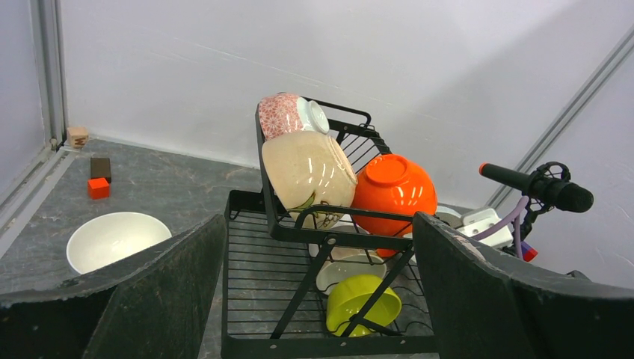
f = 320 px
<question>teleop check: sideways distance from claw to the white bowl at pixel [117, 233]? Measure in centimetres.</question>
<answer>left 28.4 centimetres</answer>
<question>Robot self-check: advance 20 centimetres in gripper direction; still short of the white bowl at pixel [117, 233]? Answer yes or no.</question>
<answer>no</answer>
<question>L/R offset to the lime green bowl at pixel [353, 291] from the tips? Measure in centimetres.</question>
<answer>right 4.6 centimetres</answer>
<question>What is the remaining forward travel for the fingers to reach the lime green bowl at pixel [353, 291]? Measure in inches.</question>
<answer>3.3 inches</answer>
